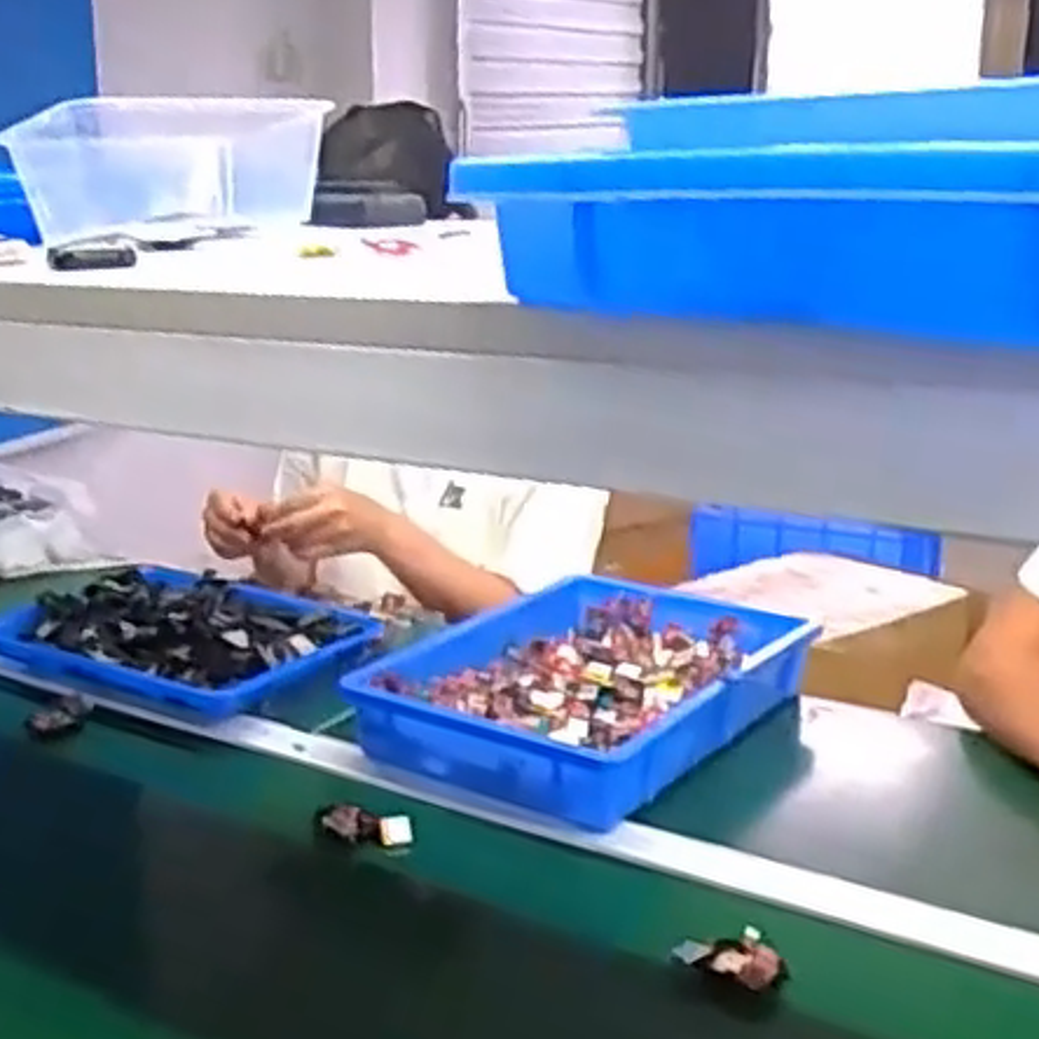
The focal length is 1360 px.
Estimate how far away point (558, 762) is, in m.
1.108
